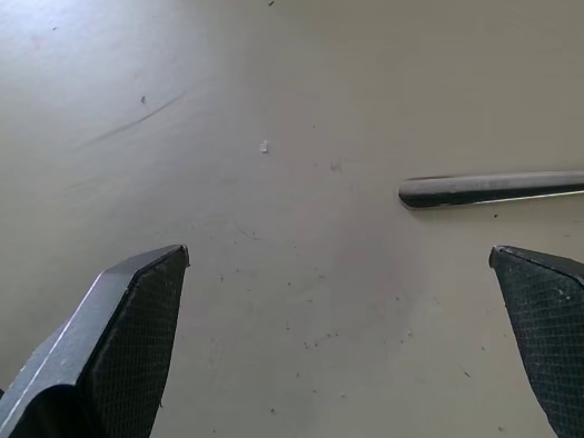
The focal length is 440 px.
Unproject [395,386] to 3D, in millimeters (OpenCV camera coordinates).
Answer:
(31, 51, 132)

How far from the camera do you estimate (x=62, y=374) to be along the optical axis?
56 mm

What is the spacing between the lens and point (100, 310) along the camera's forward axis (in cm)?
6.6

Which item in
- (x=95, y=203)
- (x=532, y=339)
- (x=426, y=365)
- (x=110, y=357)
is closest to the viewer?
(x=110, y=357)

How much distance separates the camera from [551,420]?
0.080m

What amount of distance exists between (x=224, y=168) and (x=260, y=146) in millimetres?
19

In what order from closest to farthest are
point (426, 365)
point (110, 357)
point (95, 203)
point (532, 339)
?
point (110, 357), point (532, 339), point (426, 365), point (95, 203)

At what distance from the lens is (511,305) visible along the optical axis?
9.7 cm

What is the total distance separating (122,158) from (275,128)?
7.3 centimetres

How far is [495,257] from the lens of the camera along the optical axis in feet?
0.340

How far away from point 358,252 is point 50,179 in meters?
0.148

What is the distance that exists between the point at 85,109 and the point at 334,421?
19.1 cm

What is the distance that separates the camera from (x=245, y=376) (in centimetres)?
14.0

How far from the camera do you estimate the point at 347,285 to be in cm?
15.3

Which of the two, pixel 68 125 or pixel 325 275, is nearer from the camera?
pixel 325 275

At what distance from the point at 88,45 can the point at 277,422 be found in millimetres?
230

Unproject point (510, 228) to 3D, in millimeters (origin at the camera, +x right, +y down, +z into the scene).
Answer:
(75, 3, 153)

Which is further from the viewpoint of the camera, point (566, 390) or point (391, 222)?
point (391, 222)

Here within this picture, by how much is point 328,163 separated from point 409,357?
0.081 m

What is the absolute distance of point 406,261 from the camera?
0.505 feet

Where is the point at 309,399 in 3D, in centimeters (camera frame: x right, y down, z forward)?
(0.5, 5.6, 13.5)

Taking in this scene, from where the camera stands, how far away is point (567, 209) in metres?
0.154
